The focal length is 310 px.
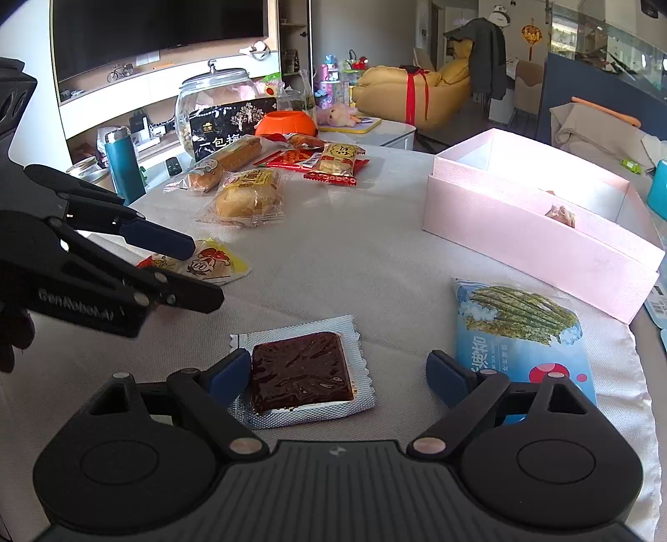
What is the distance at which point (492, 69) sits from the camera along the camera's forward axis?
4.262 ft

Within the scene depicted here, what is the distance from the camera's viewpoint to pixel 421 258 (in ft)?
0.74

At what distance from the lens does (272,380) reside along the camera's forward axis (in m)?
0.15

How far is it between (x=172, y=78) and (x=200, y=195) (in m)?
1.90

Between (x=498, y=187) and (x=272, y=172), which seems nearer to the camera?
(x=498, y=187)

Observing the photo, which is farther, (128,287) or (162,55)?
(162,55)

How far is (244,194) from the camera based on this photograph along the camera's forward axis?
255 mm

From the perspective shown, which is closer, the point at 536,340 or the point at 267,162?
the point at 536,340

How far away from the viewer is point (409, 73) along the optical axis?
1459 mm

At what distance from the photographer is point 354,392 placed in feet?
0.47

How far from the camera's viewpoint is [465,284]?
0.18 m

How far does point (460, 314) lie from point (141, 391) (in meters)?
0.15

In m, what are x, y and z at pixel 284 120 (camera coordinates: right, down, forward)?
(-0.120, -0.364, 0.628)

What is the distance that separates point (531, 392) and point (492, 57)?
1932 mm

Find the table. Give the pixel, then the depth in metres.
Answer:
(374, 259), 0.227 metres

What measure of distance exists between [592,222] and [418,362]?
155 mm

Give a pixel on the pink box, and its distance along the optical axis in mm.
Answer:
(537, 234), 188 mm

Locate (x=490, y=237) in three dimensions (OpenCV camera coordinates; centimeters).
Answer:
(11.7, -3.4, 21.7)

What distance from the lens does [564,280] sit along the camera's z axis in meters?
0.19
